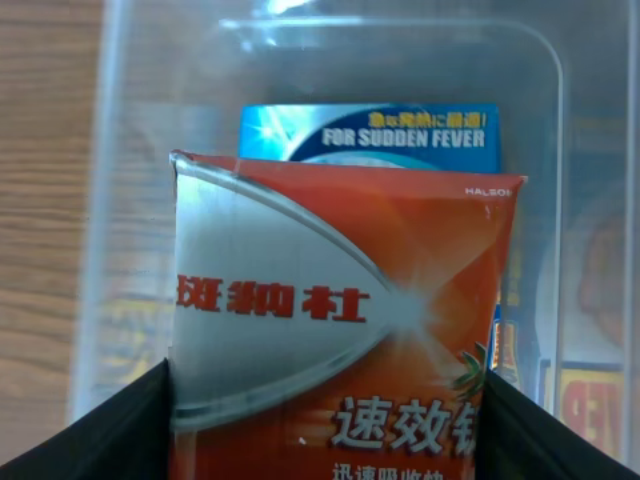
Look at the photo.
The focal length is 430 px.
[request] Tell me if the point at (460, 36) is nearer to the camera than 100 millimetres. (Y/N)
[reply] N
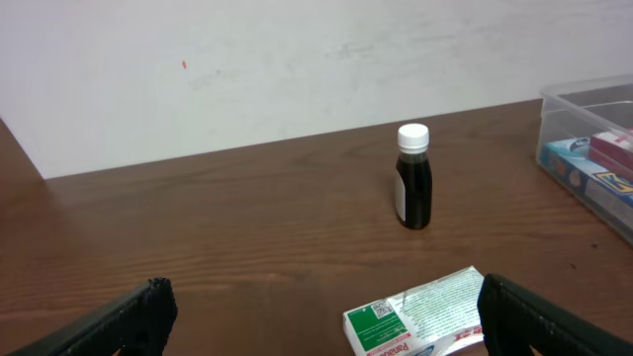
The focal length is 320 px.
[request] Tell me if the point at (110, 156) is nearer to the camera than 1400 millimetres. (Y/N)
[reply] Y
